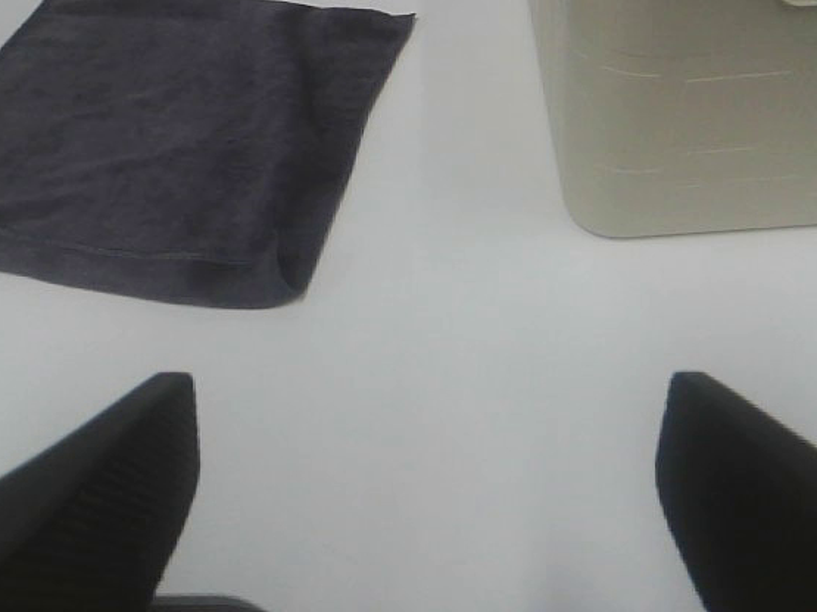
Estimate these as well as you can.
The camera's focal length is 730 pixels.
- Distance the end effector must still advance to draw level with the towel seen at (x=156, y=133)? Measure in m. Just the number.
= 0.393
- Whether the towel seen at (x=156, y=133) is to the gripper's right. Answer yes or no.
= No.
